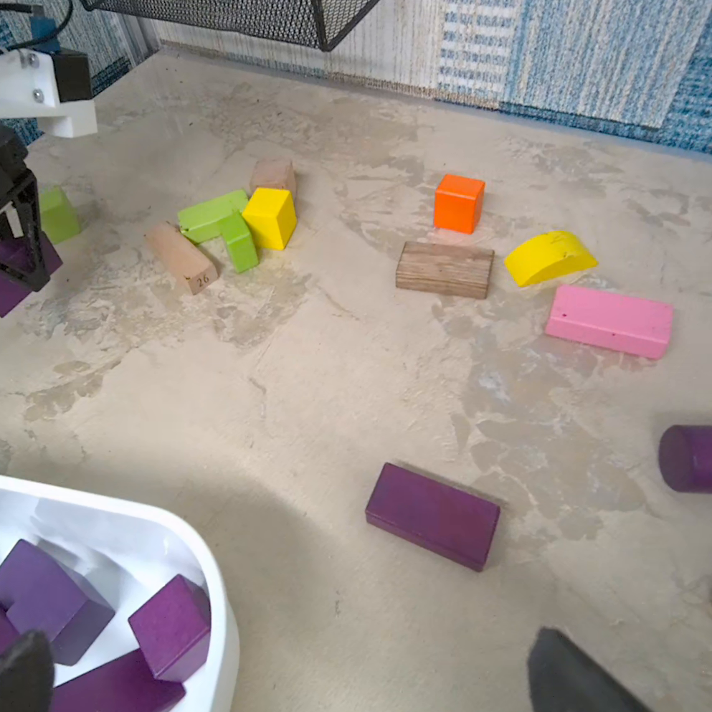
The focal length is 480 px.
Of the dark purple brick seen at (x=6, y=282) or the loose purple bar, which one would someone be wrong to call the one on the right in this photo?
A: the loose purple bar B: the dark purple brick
B
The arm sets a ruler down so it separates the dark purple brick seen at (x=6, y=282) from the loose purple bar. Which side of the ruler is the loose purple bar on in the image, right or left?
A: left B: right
B
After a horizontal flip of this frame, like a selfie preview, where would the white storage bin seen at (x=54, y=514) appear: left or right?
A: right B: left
A
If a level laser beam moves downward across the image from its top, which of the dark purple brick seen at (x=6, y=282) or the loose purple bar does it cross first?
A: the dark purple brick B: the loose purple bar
A
